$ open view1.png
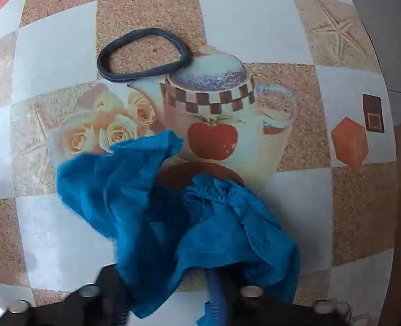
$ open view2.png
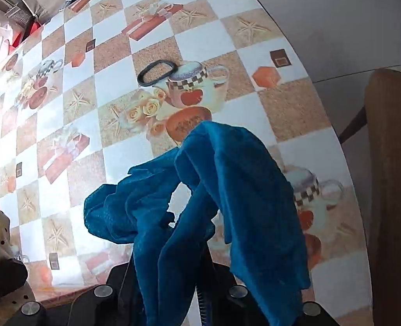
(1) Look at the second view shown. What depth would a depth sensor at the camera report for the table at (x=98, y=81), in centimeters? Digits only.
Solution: 31.3
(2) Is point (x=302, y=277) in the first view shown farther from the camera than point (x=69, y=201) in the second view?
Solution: No.
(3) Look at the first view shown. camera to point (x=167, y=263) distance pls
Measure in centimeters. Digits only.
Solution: 9.5
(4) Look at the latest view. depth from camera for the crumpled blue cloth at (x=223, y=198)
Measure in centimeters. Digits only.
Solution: 6.3
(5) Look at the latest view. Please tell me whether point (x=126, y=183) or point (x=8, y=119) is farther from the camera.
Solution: point (x=8, y=119)
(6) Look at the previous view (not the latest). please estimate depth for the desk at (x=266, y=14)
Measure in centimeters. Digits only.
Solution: 13.0
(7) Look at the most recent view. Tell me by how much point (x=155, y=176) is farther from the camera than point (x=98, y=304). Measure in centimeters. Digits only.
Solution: 3.6
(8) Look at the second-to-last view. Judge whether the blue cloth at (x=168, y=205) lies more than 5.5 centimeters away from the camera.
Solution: Yes.
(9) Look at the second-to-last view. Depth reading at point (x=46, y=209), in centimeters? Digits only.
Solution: 11.9
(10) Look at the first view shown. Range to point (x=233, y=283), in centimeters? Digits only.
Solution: 8.3
